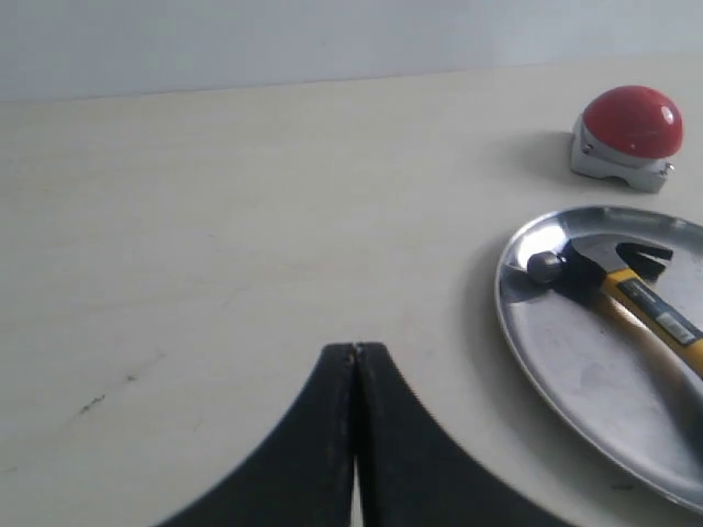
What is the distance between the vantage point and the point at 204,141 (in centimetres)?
52.0

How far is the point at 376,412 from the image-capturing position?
87 mm

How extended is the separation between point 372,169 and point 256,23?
0.203 m

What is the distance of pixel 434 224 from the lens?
460 mm

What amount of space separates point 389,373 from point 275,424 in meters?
0.237

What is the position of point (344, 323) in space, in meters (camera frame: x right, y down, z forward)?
(-0.003, 0.058, 0.374)

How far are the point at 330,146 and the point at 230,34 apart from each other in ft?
0.525

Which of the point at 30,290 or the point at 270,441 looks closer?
the point at 270,441

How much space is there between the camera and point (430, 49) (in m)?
0.645

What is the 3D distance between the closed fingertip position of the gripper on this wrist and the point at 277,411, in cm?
21.9

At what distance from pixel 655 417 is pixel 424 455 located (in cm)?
33.1

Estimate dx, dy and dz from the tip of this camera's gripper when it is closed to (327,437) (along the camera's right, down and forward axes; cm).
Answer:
(-0.5, -0.3, -4.1)

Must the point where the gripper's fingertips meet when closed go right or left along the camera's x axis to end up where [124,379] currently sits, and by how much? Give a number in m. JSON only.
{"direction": "left", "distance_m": 0.137}

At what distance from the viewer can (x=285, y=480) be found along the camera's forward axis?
0.222 ft

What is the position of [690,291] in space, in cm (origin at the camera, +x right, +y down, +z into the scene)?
(26.5, 4.1, 42.5)

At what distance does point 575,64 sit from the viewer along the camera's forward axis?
0.724 metres

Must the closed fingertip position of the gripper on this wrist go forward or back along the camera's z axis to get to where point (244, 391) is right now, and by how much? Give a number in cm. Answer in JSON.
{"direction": "forward", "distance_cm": 21.0}

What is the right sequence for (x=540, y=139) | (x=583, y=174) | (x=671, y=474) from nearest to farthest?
(x=671, y=474), (x=583, y=174), (x=540, y=139)

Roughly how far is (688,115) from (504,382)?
0.480 meters

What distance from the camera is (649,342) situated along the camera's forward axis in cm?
38.4

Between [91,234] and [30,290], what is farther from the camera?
[91,234]

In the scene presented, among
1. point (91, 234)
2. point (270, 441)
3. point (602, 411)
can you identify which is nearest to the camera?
point (270, 441)

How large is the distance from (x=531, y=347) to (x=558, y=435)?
0.198 feet

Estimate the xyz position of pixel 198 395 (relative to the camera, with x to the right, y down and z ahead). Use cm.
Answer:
(-9.0, 9.4, 32.5)

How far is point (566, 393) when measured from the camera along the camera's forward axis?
34.6 cm

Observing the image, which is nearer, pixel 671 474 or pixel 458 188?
pixel 671 474

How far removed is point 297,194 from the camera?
1.549 ft
